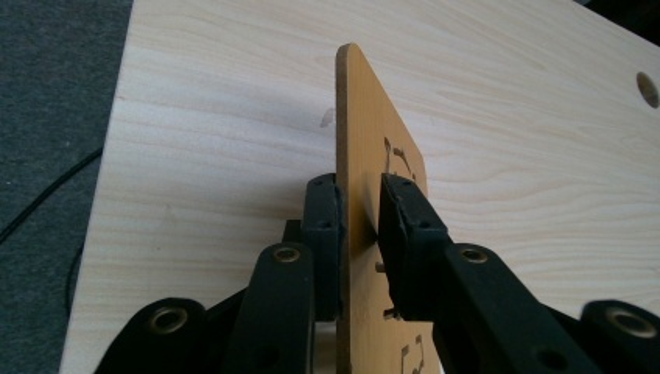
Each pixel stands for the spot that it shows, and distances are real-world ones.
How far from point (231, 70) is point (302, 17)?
0.217ft

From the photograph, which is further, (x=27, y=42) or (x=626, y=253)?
(x=27, y=42)

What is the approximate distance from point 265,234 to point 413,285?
0.359 feet

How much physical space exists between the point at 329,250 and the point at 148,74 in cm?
15.1

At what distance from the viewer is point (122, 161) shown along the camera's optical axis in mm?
157

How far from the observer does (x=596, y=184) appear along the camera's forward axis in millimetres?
320

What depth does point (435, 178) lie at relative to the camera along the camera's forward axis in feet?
0.768

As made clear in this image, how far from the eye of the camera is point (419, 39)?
0.862 ft

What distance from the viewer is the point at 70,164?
2.331ft

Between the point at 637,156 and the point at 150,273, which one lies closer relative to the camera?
the point at 150,273

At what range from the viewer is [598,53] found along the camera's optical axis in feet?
1.270

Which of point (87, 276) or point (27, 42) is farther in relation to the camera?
point (27, 42)

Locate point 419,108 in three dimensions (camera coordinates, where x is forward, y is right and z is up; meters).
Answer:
(0.244, 0.065, 0.057)

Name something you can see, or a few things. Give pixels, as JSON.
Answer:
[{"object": "orange board", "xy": [366, 164]}]

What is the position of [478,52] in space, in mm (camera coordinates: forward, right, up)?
(291, 129, 117)

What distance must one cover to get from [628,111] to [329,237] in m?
0.469

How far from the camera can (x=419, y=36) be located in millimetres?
263

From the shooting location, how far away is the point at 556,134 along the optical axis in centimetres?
31.1
